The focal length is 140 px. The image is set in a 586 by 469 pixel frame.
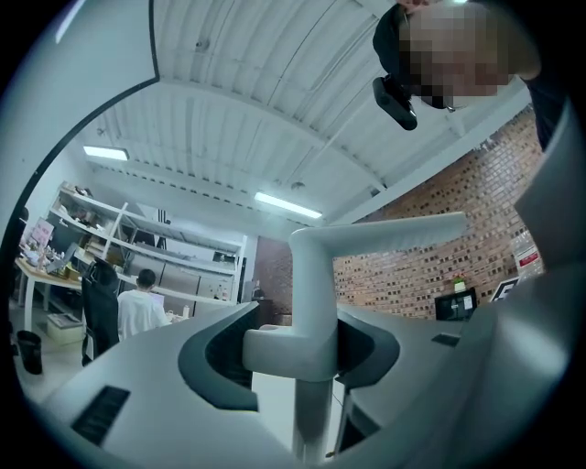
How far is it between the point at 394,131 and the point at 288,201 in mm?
1760

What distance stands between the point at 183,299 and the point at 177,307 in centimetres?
23.0

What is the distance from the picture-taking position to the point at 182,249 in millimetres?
4012

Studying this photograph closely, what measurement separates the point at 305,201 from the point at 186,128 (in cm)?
231.1

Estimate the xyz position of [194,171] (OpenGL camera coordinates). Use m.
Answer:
(-1.633, 0.989, -2.041)

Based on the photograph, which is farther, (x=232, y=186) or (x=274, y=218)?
(x=274, y=218)

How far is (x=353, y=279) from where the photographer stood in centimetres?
212.3

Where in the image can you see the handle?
[312,331]

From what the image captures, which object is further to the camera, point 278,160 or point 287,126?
point 278,160

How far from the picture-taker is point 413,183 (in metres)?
1.552

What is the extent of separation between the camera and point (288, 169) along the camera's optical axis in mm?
2040

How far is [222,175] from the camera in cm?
214.1

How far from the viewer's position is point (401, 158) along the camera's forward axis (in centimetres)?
161.4

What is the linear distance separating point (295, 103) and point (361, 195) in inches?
75.88

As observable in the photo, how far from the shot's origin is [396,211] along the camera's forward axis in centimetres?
174.4

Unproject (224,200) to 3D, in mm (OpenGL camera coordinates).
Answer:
(-1362, 608, -2779)

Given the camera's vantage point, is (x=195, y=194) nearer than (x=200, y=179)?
No

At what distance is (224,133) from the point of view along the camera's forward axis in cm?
149.6
